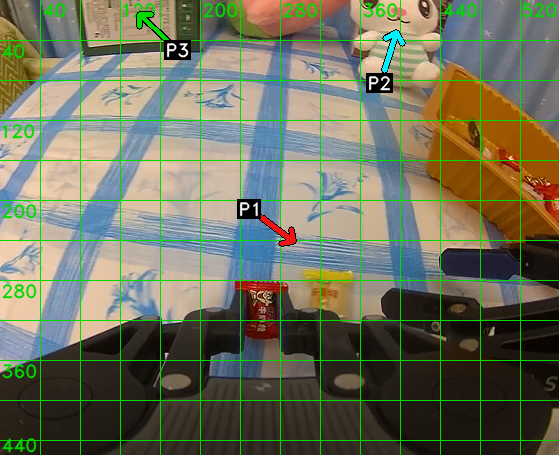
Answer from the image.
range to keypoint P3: 29.7 cm
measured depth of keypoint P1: 20.7 cm
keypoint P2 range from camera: 30.1 cm
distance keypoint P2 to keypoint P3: 34.4 cm
